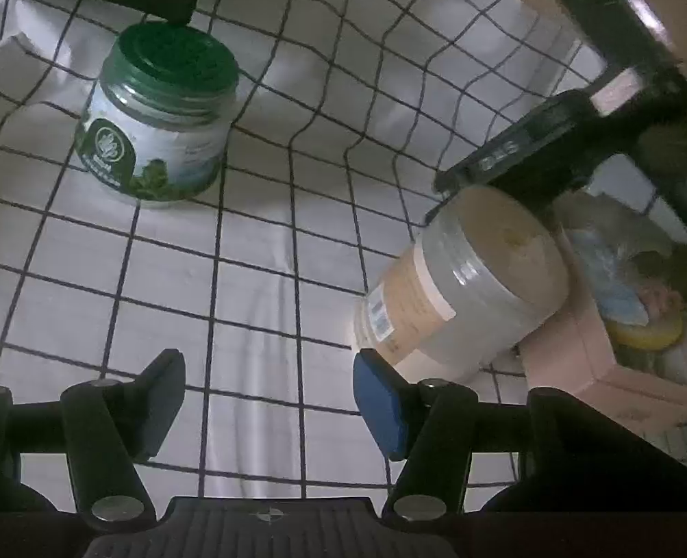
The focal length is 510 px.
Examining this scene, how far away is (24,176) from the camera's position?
22.9 centimetres

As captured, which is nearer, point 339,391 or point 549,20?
point 339,391

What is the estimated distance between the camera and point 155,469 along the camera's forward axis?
0.185 m

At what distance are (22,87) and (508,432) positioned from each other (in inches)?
12.16

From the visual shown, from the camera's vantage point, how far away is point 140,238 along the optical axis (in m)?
0.247

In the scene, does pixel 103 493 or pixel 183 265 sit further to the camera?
pixel 183 265

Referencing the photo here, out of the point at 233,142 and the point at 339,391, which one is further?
the point at 233,142

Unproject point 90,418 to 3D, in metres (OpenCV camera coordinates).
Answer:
(-0.046, 0.027, 0.084)

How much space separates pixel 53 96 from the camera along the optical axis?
25.9 centimetres

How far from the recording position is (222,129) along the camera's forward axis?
0.805 feet

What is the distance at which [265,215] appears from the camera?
30.5 cm

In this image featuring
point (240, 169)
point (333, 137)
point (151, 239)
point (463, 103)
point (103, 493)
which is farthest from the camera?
point (463, 103)

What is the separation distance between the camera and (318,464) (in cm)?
22.5

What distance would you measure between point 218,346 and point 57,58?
0.686ft

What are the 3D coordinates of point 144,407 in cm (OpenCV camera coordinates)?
(-4.3, 2.9, 10.4)

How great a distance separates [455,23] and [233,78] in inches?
8.50

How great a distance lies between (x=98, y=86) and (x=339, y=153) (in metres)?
0.197

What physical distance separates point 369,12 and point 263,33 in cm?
9.4

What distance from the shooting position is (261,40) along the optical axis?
1.036 ft

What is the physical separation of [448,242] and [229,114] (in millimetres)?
126

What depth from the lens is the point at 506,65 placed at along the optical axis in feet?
1.293

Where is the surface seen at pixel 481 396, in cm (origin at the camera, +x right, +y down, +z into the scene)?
(8.7, 7.3, 30.6)

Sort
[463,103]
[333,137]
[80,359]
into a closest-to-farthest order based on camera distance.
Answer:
[80,359] < [333,137] < [463,103]
